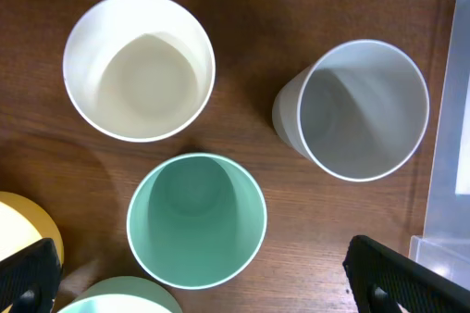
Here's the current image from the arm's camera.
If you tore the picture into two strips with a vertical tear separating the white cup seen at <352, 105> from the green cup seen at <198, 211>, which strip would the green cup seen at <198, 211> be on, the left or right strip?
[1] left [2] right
[1] left
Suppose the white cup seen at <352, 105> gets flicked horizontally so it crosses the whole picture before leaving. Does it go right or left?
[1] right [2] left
[2] left
